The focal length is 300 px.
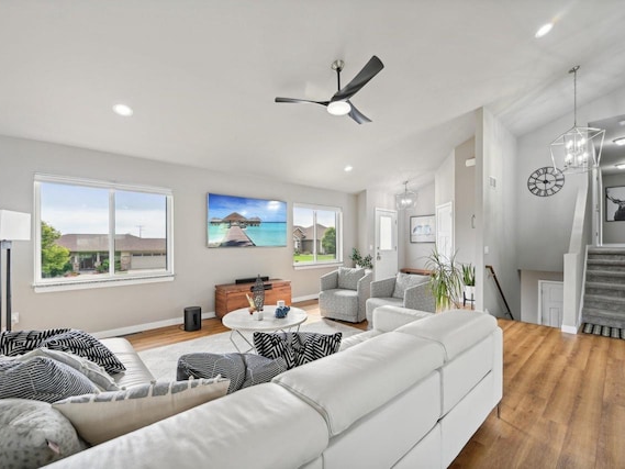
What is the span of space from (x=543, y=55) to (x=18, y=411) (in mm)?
4975

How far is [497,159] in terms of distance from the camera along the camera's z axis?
476cm

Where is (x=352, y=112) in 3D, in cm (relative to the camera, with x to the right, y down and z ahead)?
(37, -115, 283)

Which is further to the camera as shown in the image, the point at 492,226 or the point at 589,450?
the point at 492,226

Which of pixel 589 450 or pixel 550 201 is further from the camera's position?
pixel 550 201

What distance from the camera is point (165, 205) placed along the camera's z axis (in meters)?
4.49

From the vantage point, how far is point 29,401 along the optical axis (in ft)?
2.64

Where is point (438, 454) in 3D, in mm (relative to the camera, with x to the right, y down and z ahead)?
(577, 1001, 1365)

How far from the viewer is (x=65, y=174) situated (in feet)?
12.1

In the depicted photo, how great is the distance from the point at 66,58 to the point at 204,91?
1.06m

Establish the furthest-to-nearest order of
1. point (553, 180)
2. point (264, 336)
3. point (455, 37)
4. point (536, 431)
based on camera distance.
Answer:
point (553, 180), point (455, 37), point (536, 431), point (264, 336)

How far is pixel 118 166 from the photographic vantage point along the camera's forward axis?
13.2ft

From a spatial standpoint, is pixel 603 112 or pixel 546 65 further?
pixel 603 112

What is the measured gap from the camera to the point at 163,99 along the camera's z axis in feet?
9.95

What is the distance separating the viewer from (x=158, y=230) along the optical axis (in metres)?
4.44

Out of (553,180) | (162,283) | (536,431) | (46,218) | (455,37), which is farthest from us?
(553,180)

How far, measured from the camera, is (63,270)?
3725mm

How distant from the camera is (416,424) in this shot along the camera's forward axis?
121 centimetres

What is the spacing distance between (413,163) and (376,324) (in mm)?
4198

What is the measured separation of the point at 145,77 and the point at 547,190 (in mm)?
6406

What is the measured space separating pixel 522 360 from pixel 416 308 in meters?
1.10

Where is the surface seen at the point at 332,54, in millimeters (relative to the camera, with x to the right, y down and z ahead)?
(180, -1618, 2706)

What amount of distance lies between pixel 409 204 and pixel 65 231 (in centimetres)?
619
